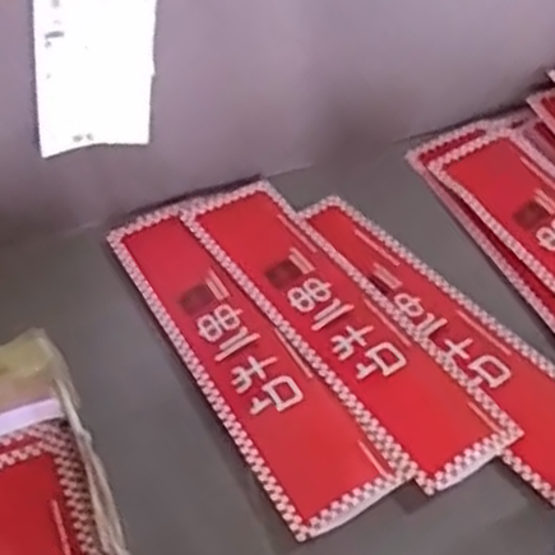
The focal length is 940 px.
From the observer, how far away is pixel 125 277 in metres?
0.650

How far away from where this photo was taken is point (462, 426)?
54.6 centimetres

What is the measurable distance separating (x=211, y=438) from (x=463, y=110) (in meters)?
0.341

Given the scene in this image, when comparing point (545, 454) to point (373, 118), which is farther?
point (373, 118)

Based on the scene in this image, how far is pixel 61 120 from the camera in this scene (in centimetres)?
62.0

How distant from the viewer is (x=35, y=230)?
684mm

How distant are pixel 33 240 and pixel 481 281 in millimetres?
319

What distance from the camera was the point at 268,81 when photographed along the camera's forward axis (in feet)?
2.131

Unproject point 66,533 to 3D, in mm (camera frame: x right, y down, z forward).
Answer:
(-114, 139, 519)

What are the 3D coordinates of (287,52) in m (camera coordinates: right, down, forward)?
(0.007, -0.154, 0.639)

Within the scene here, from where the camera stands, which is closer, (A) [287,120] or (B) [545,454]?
(B) [545,454]

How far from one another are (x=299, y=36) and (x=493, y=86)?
18.1 cm

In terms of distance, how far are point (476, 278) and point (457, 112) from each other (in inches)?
6.37

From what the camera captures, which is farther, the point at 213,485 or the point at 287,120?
the point at 287,120

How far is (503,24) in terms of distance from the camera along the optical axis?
690 millimetres

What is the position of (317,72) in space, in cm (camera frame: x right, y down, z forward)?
(2.8, -14.6, 66.0)

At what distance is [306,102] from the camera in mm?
678

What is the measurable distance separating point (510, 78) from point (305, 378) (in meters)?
0.310

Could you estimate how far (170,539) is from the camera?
51.2 centimetres

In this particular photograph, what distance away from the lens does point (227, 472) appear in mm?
554

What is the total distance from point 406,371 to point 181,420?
14.0 cm
